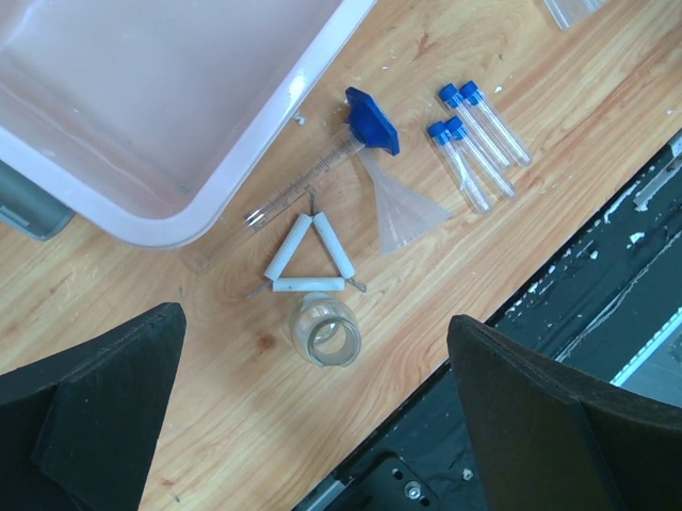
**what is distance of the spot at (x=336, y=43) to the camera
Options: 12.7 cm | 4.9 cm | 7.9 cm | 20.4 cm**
20.4 cm

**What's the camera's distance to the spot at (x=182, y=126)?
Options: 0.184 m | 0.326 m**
0.326 m

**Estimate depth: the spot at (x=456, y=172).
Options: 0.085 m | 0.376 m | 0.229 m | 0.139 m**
0.376 m

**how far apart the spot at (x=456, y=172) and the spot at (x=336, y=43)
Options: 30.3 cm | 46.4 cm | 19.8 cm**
19.8 cm

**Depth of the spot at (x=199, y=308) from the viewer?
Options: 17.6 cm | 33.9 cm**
33.9 cm

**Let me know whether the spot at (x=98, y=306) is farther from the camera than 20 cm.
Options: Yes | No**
Yes

